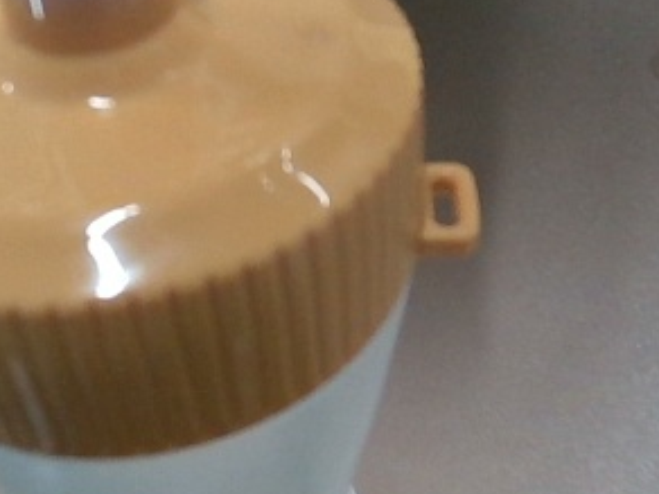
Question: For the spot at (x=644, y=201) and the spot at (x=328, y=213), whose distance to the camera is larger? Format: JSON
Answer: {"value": "spot at (x=644, y=201)"}

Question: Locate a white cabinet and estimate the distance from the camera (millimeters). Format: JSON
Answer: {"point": null, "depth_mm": null}

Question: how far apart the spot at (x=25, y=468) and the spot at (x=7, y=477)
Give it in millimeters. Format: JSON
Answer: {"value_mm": 3}

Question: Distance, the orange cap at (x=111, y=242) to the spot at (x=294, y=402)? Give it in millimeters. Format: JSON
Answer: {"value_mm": 21}

